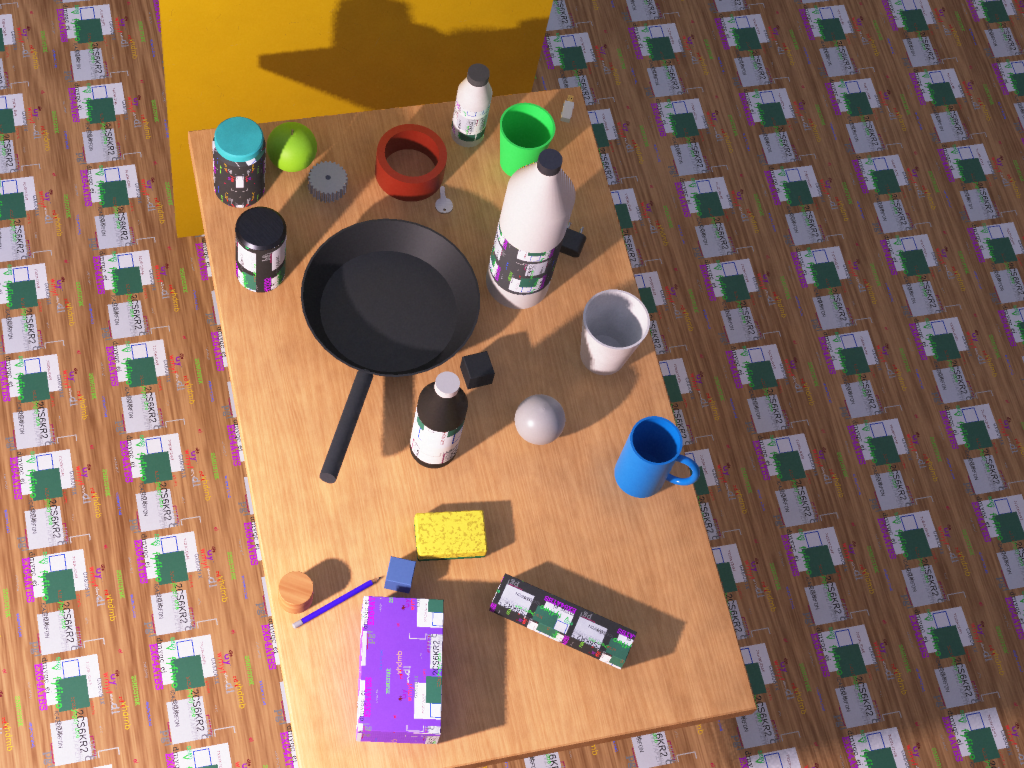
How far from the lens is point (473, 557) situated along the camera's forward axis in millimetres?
2295

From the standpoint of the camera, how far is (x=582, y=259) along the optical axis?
2.51m

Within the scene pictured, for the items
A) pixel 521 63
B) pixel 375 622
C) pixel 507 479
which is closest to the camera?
pixel 375 622

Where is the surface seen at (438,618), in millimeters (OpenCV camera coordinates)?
(-90, 288, 2203)

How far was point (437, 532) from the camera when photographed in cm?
228.1

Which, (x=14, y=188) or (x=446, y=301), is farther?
(x=14, y=188)

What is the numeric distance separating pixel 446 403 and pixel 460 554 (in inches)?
8.20

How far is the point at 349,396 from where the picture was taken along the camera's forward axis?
232.2 centimetres

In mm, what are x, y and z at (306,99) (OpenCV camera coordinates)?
(-327, -452, 2852)

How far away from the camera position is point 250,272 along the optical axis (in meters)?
2.37

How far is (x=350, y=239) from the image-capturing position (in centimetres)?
244.3

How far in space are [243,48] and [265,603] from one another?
0.88 meters

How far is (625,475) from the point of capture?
2.33m

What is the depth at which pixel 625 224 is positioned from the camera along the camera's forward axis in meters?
3.28

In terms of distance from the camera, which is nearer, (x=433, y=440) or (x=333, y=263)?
(x=433, y=440)

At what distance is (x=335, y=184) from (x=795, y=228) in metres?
1.14

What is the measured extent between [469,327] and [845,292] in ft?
3.62
